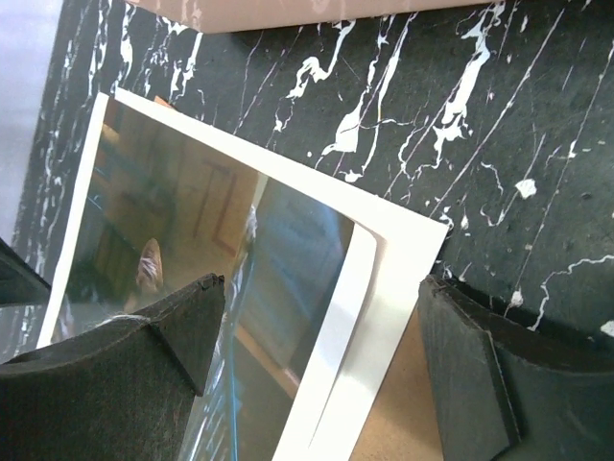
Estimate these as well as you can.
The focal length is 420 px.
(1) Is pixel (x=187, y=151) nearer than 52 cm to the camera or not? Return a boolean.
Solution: true
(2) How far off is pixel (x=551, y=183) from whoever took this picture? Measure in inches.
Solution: 5.0 in
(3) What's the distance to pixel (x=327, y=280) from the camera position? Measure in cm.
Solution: 18.0 cm
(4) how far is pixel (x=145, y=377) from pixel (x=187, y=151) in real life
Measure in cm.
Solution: 19.5 cm
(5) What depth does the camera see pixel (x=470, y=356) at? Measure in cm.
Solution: 8.9 cm
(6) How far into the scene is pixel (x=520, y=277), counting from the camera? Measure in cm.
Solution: 12.9 cm
